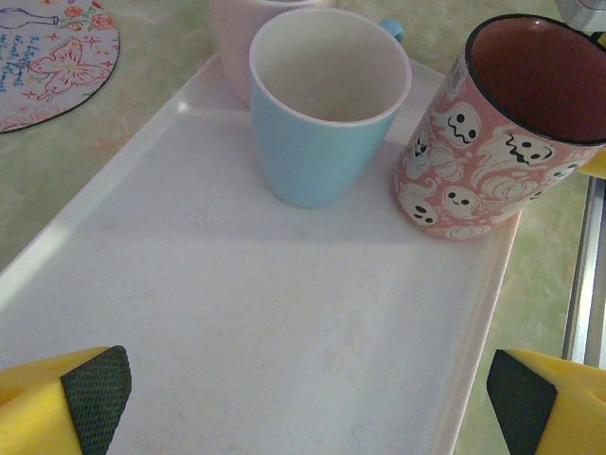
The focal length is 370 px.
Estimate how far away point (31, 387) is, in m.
0.069
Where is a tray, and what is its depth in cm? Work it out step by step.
Location: (280, 327)
Edge pixels: (19, 255), (507, 255)
Size in pixels = 507 - 19 = 488 px
True size: about 31.8 cm
Distance = focal length * true size / size in pixels = 370 * 31.8 / 488 = 24.1 cm
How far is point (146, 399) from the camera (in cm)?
20.3
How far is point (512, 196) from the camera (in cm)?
19.9
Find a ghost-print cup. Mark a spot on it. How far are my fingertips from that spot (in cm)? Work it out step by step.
Where the fingertips would meet: at (307, 343), depth: about 9.5 cm
Ghost-print cup: at (514, 118), depth: about 16.5 cm
Ahead = object depth - fingertip depth = 16.5 - 9.5 = 7.0 cm
Right of the fingertips: about 9.4 cm
Down from the fingertips: about -7.8 cm
Total distance = sqrt(ahead^2 + right^2 + down^2) = sqrt(7.0^2 + 9.4^2 + (-7.8)^2) = 14.1 cm
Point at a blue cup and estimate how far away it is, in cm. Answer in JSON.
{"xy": [331, 73], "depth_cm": 23.2}
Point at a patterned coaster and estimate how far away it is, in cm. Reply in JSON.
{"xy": [60, 45], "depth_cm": 30.4}
